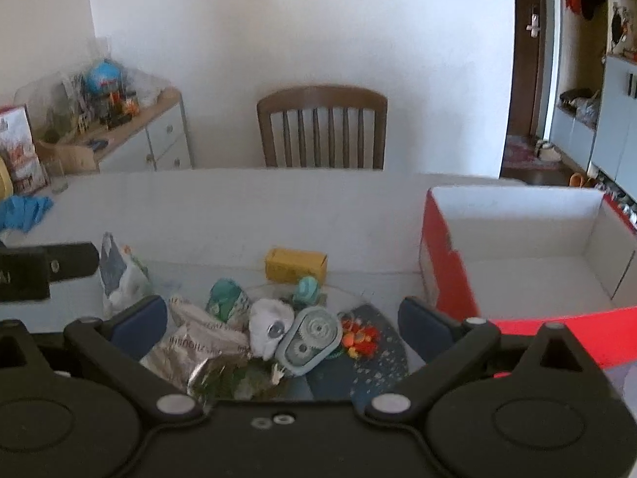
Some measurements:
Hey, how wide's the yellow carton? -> roughly 4.1cm
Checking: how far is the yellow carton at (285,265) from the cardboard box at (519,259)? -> roughly 32.7cm
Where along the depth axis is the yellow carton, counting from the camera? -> roughly 43.9cm
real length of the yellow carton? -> roughly 7.5cm
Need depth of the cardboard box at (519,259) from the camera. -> roughly 43.0cm
